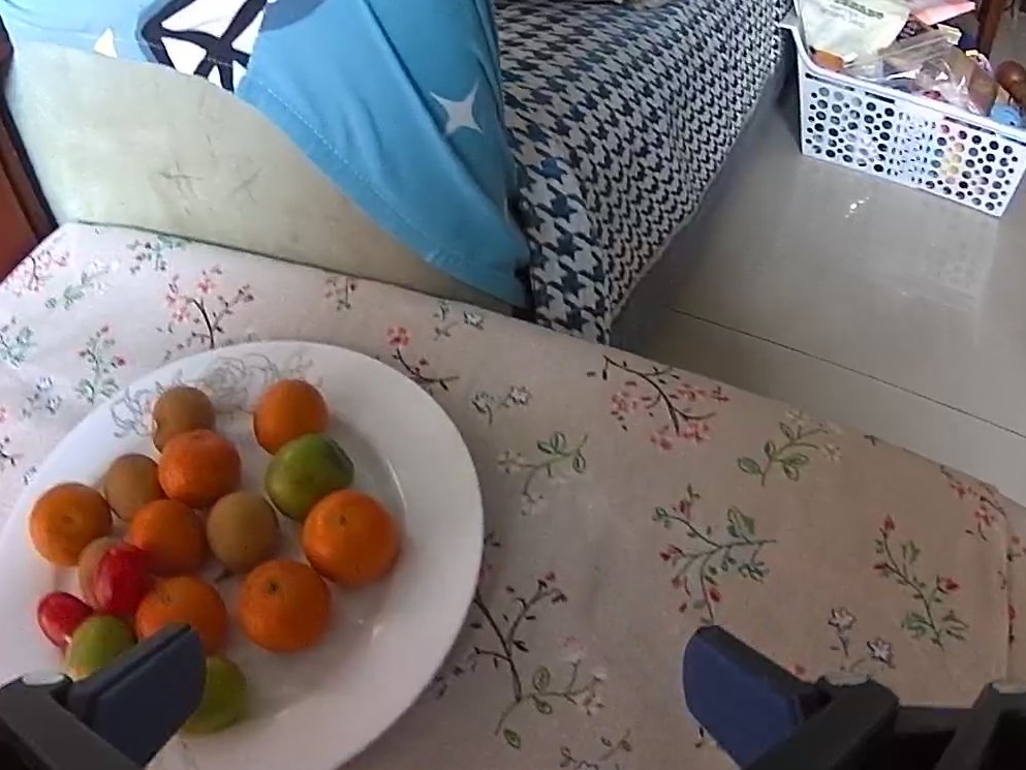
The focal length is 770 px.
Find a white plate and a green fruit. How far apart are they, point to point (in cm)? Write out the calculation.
White plate: pixel (324, 702), depth ≈ 23.7 cm
Green fruit: pixel (312, 463), depth ≈ 27.2 cm
Offset in the image plane ≈ 7.7 cm
Depth offset = 27.2 − 23.7 = 3.5 cm
Total distance = √(offset in the image plane² + depth offset²) = √(7.7² + 3.5²) = 8.5 cm
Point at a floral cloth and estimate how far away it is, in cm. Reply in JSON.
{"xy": [651, 500], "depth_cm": 27.7}
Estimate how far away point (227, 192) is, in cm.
37.4
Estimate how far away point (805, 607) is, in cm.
24.4
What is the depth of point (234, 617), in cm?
26.6
